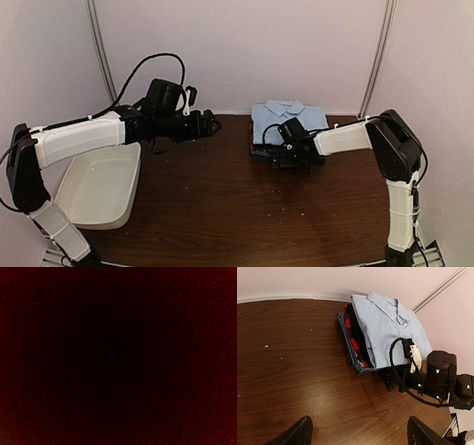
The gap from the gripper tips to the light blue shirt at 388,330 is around 269 millimeters.
